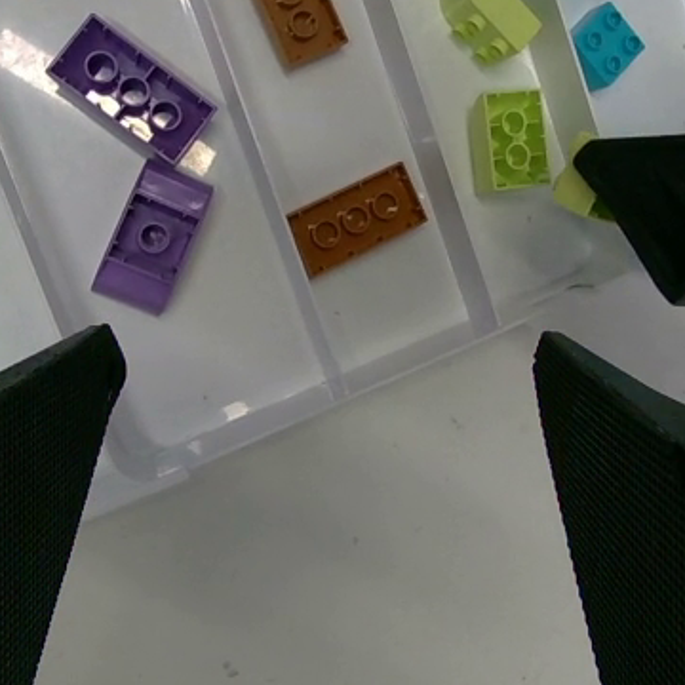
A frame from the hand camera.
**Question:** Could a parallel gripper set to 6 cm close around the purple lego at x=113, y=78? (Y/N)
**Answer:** Y

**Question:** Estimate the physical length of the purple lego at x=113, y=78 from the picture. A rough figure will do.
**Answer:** 6 cm

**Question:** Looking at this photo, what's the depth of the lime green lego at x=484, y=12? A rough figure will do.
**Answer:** 35 cm

